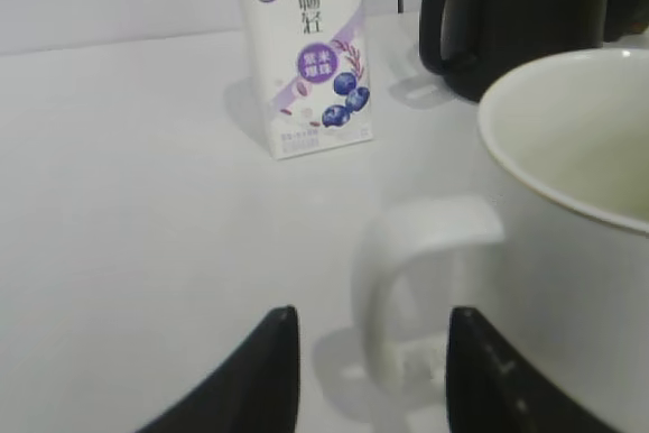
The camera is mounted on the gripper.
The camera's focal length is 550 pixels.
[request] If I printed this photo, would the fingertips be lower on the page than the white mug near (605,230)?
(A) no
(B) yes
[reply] (B)
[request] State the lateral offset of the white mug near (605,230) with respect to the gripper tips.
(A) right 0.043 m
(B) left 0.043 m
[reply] (A)
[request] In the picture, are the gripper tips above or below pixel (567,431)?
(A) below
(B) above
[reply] (B)
